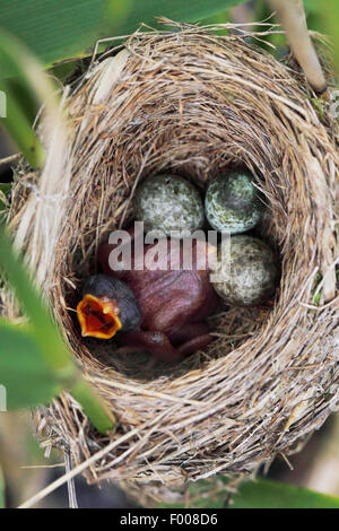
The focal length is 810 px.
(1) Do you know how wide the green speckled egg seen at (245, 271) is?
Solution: 1.4 cm
